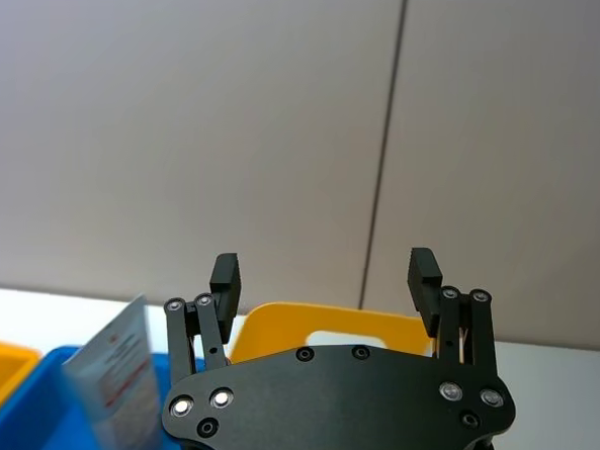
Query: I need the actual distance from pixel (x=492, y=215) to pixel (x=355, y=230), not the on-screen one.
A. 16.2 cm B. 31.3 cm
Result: A
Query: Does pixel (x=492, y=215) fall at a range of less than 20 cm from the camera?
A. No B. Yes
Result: A
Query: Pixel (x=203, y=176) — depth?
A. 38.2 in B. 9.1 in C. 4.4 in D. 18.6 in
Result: D
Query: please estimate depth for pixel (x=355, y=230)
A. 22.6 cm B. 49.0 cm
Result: B
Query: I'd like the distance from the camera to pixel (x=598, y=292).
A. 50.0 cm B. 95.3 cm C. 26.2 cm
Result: A
